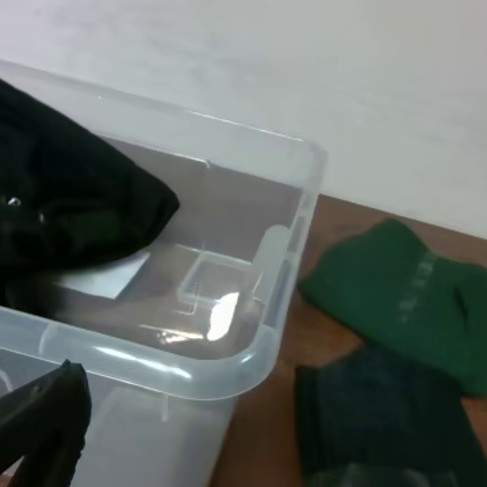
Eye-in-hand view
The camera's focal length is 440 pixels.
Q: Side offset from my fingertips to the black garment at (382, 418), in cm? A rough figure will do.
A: right 4 centimeters
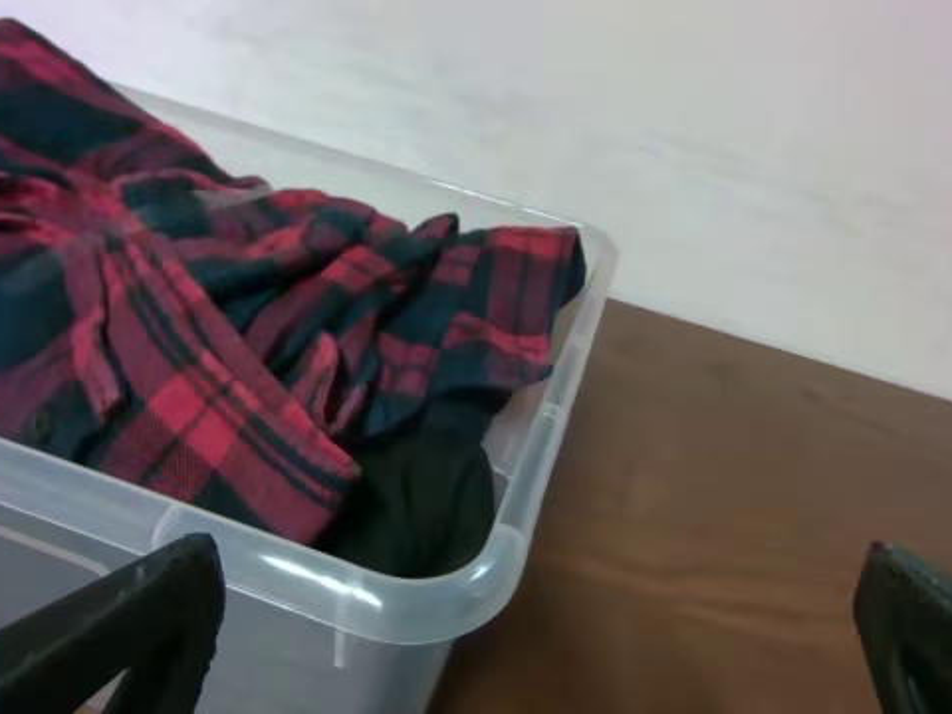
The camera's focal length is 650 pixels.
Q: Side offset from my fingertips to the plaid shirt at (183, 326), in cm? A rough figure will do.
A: left 11 centimeters
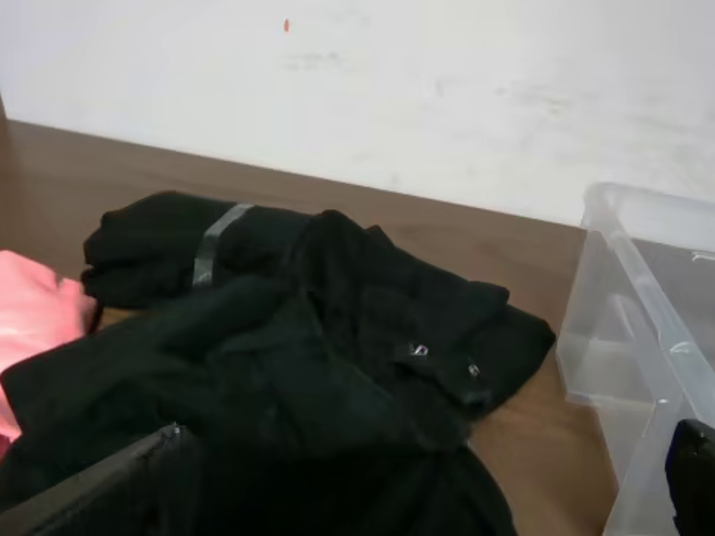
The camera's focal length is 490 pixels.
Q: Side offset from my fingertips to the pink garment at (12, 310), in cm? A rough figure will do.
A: left 25 centimeters
